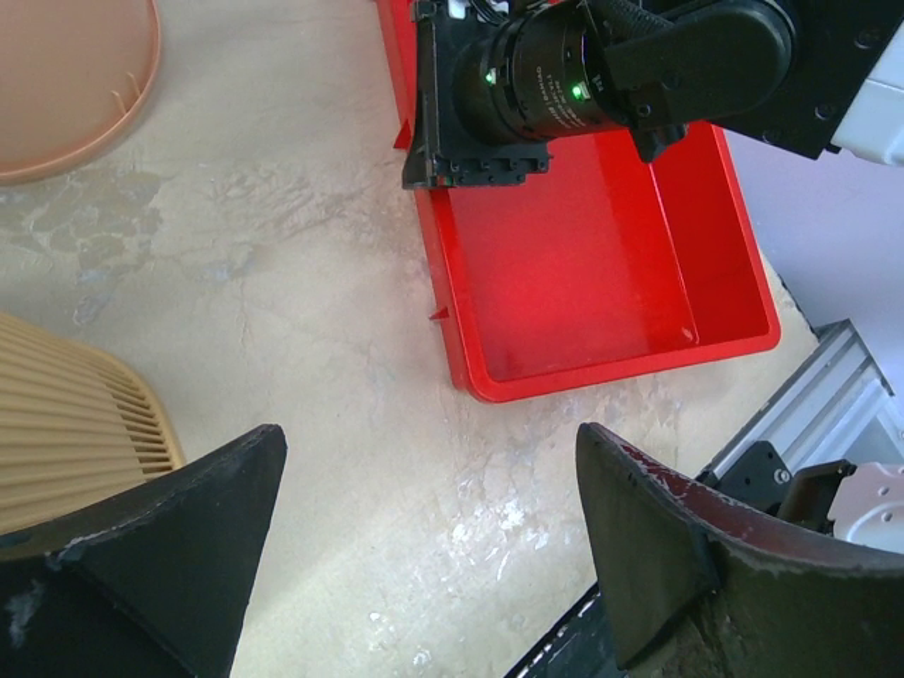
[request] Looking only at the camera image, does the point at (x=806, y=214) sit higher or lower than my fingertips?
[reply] In the camera image, the point at (x=806, y=214) appears higher than the fingertips.
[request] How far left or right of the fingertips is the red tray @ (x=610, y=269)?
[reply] For the red tray @ (x=610, y=269): 150 mm to the right.
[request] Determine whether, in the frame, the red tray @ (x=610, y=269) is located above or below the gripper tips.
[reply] The red tray @ (x=610, y=269) appears above the gripper tips in the frame.
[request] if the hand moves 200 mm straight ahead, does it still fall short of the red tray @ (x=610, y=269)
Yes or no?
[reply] Yes
